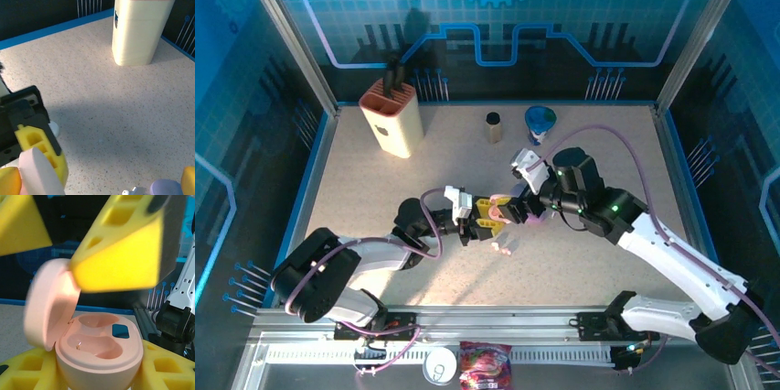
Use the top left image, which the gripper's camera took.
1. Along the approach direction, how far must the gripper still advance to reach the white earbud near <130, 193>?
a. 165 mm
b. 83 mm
a.
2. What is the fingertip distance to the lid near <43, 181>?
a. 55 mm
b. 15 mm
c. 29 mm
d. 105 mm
c.
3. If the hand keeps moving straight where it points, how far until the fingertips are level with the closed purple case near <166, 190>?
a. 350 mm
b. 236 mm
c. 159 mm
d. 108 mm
c.
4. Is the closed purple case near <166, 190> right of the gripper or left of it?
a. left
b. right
b.
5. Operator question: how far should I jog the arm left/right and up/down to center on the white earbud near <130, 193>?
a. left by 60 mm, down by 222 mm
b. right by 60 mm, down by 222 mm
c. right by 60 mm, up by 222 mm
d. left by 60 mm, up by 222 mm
b.
